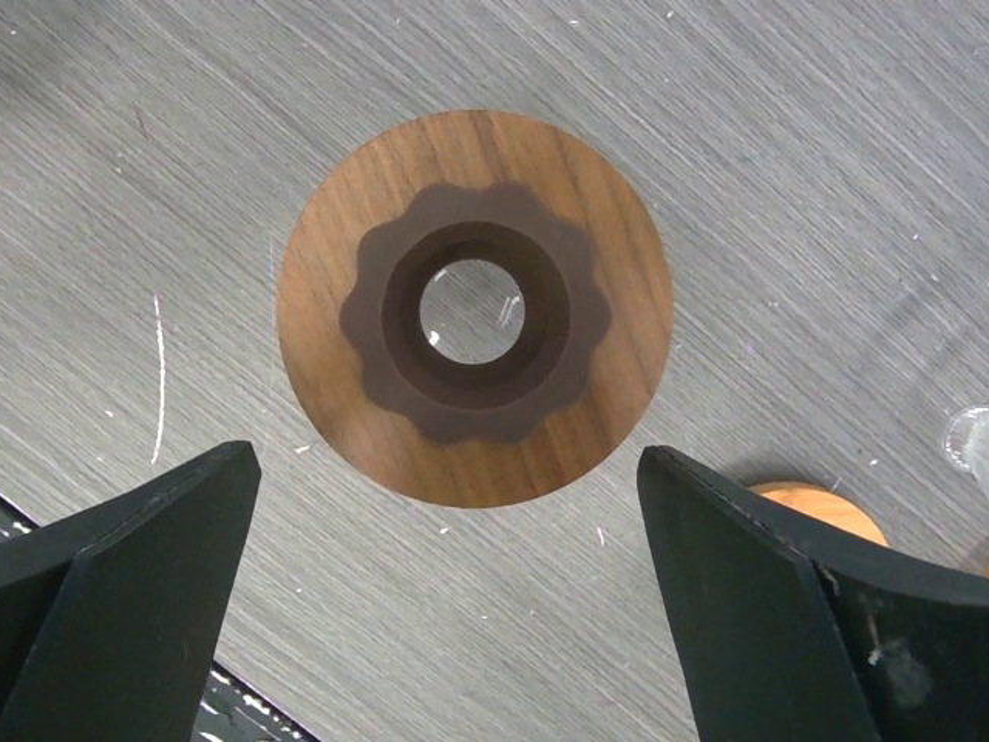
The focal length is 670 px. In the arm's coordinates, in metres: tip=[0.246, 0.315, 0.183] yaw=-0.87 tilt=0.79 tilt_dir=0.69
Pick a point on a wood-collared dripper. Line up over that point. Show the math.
Wood-collared dripper: at (473, 325)
Where the gripper would land: (443, 443)
Error right in the picture ≈ 0.012 m
Error up in the picture ≈ 0.029 m
Picture right, in the arm's axes = (cos(yaw), sin(yaw)) = (cos(-0.87), sin(-0.87)) = (0.645, -0.764)
Picture up, in the arm's axes = (-sin(yaw), cos(yaw)) = (0.764, 0.645)
Move = error right · picture right + error up · picture up = 0.012 · (0.645, -0.764) + 0.029 · (0.764, 0.645) = (0.030, 0.010) m
New position = tip + move = (0.246, 0.315) + (0.030, 0.010) = (0.276, 0.325) m
Length of the move = √(0.030² + 0.010²) = 0.032 m
Lined up already (within 0.02 m)? 0.032 ≥ 0.02, so no
